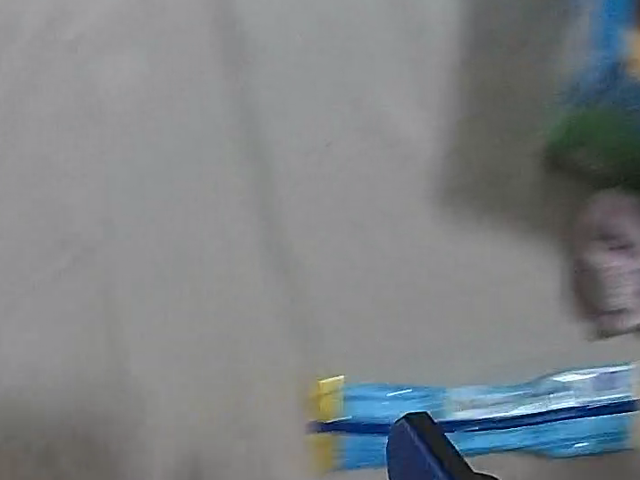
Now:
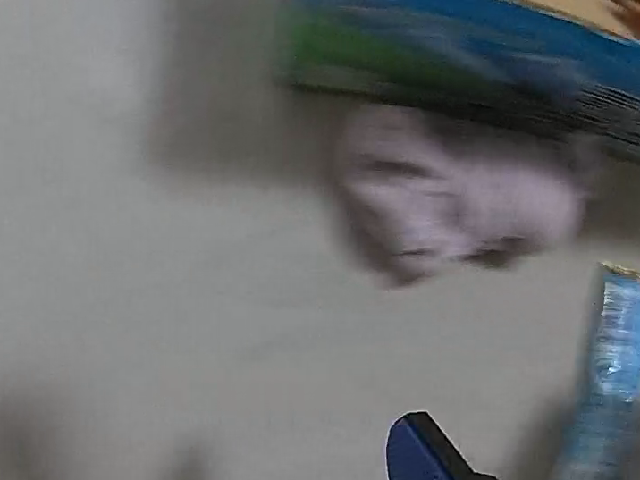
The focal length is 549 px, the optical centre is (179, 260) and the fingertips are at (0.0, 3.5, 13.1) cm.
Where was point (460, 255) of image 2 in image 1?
out of view
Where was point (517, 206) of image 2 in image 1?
out of view
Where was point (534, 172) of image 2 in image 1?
out of view
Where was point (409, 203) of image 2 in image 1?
[618, 273]
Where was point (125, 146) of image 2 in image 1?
[417, 187]
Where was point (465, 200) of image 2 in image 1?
out of view
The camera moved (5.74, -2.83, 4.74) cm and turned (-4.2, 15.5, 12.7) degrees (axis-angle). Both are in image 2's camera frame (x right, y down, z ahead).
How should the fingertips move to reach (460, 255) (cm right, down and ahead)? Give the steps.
Same point in image 1: out of view, so can't triangulate
Estimated depth ≈ 21.0 cm
Right of the camera ≈ 11.9 cm
Down from the camera ≈ -0.2 cm
Offset = (right, down, depth) - fingertips = (11.9, -0.2, 21.0) - (0.0, 3.5, 13.1) = (11.9, -3.7, 7.9) cm
Between the fingers? no
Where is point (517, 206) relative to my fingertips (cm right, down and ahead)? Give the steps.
Same point in image 1: out of view, so can't triangulate
Estimated depth ≈ 19.3 cm
Right of the camera ≈ 13.8 cm
Down from the camera ≈ -2.2 cm
Offset = (right, down, depth) - fingertips = (13.8, -2.2, 19.3) - (0.0, 3.5, 13.1) = (13.8, -5.7, 6.2) cm
Between the fingers? no
